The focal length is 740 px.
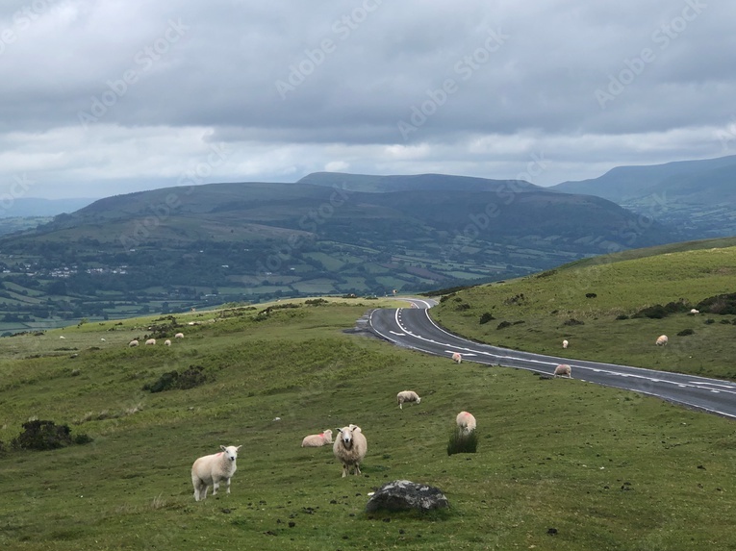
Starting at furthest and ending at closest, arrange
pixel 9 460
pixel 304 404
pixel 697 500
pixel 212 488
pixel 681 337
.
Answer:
pixel 681 337 > pixel 304 404 > pixel 9 460 > pixel 212 488 > pixel 697 500

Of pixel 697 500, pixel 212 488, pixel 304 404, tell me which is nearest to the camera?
pixel 697 500

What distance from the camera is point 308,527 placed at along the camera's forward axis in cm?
1979

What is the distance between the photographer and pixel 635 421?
35.7 metres

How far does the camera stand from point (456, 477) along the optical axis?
82.1 ft

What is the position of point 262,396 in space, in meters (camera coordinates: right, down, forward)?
(-7.94, 9.12, 55.71)

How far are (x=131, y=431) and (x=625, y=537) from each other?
36.4 metres

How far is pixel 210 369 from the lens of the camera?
6694 centimetres

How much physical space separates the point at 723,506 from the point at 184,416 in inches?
1460

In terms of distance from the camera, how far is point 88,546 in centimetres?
1745

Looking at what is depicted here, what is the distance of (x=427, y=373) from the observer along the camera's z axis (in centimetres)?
5480

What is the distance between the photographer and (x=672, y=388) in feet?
147

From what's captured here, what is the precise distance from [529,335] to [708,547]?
56.6 m

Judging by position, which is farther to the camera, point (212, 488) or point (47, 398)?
point (47, 398)

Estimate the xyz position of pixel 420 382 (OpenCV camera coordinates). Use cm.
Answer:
(371, 749, 5163)

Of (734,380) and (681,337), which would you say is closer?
(734,380)

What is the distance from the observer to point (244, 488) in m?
26.9

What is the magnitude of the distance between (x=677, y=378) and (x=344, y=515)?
3581cm

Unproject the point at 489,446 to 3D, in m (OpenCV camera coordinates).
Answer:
(5.24, 7.41, 31.81)

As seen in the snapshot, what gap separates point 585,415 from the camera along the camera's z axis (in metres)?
37.1

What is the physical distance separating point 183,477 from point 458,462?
1219cm

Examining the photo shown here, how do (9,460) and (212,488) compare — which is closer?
(212,488)

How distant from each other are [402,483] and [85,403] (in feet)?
152
